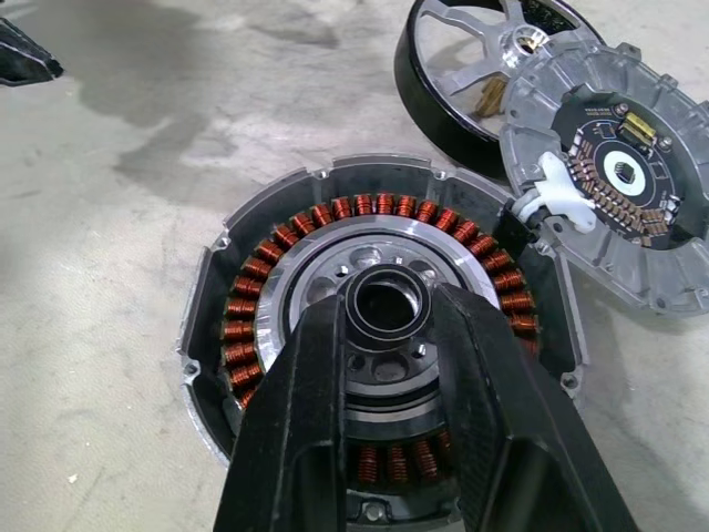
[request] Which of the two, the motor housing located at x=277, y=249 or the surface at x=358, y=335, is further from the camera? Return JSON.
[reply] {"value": "motor housing located at x=277, y=249"}
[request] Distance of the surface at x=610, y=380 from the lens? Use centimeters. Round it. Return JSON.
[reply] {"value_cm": 12}
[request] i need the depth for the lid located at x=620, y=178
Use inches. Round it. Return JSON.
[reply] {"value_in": 5}
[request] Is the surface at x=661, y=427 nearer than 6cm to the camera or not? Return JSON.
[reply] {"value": false}
